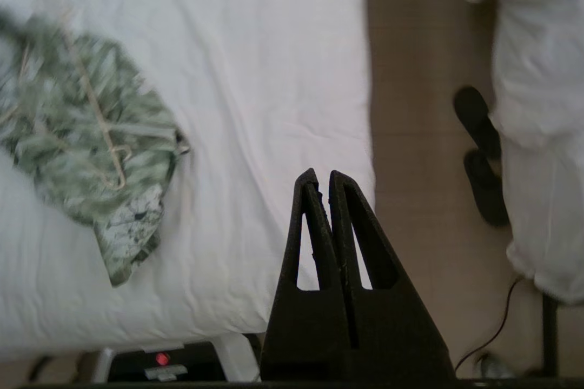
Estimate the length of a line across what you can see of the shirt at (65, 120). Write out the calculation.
True size ≈ 24.8 cm
Endpoints: (13, 162), (134, 66)
Size in the image = √((134 - 13)² + (162 - 66)²) = 154 px
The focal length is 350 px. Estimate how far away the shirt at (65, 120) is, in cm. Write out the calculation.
Depth = focal length × true size / size in the image = 350 × 24.8 / 154 = 56.4 cm
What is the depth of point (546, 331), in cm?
111.5
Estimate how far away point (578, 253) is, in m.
0.701
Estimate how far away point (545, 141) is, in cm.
73.9
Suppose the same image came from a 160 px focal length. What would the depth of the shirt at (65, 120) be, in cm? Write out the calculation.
Depth = focal length × true size / size in the image = 160 × 24.8 / 154 = 25.8 cm
